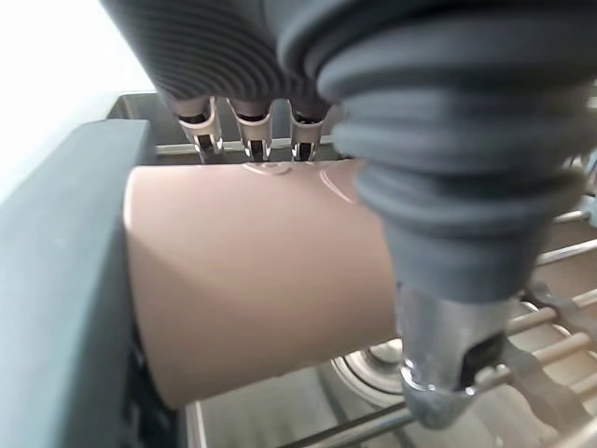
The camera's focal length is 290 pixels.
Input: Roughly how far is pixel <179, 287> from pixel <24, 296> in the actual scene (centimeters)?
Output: I'd say 2.8 centimeters.
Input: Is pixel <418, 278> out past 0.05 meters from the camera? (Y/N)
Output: Y
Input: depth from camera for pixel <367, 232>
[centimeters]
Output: 8.0 centimeters from the camera.
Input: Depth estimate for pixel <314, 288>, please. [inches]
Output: I'd say 3.0 inches.
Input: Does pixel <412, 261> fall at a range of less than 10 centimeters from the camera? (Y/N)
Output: Y
